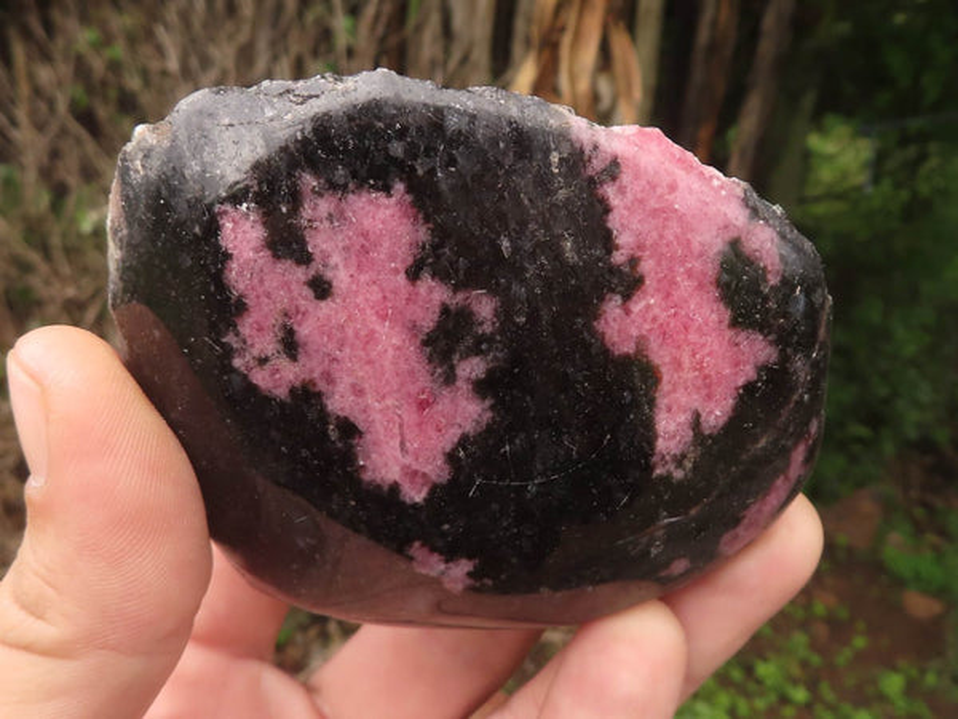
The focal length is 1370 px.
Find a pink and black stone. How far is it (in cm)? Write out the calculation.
Location: (462, 345)
Edge pixels: (110, 250), (819, 435)
Size in the image = √((819 - 110)² + (435 - 250)²) = 733 px
Real size ≈ 9.2 cm
Depth = focal length × real size / size in the image = 1370 × 9.2 / 733 = 17.2 cm
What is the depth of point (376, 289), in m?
0.166
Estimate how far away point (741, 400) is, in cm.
18.0
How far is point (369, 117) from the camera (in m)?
0.162
